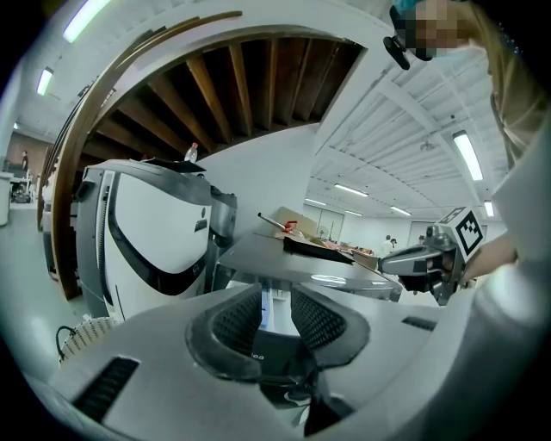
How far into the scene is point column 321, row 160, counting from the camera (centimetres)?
Around 278.3 centimetres.
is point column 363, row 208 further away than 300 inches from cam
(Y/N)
N.
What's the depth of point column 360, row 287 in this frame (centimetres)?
Around 28.2 centimetres.
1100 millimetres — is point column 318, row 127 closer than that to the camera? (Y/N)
N.
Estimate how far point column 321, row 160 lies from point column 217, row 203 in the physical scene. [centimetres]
Around 262.7 centimetres.
